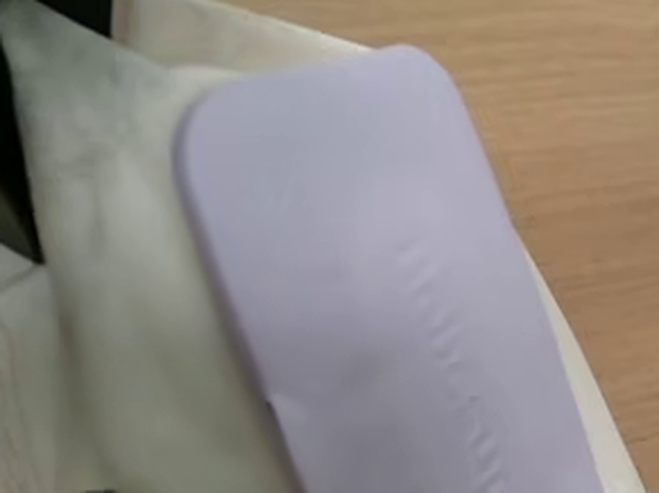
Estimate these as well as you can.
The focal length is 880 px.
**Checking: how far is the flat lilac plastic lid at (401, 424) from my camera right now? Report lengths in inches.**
5.1 inches.

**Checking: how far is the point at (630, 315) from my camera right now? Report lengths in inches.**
10.6 inches.

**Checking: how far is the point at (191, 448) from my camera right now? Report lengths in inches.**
4.8 inches.

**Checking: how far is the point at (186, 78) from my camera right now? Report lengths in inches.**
5.1 inches.

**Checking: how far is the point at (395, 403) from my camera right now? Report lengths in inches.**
5.1 inches.

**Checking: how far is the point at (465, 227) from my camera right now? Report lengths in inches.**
5.7 inches.

